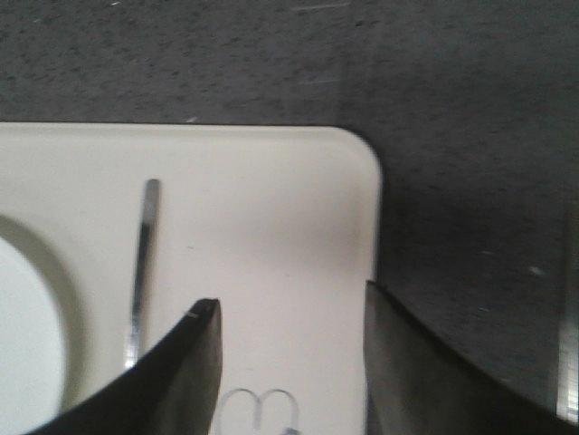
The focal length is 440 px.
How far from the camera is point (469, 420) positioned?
0.217 feet

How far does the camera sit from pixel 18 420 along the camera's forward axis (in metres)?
0.267

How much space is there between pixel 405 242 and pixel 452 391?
198mm

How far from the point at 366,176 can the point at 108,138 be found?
0.162 metres

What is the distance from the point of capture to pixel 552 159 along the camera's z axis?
10.48 inches

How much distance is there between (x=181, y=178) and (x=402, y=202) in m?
0.136

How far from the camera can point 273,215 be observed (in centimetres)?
27.1

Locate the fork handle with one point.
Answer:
(143,263)

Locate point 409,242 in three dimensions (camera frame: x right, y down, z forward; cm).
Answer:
(7.3, 2.1, 26.7)

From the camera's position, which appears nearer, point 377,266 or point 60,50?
point 377,266

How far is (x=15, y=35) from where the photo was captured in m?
0.293

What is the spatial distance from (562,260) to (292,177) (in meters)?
0.164

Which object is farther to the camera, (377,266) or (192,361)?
(377,266)

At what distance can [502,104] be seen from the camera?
27.1 centimetres

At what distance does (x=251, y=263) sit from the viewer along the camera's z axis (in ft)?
0.887

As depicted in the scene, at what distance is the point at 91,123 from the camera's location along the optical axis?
0.918ft

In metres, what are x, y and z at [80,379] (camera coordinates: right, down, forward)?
(-0.124, 0.103, 0.271)

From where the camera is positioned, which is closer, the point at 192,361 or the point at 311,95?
the point at 192,361
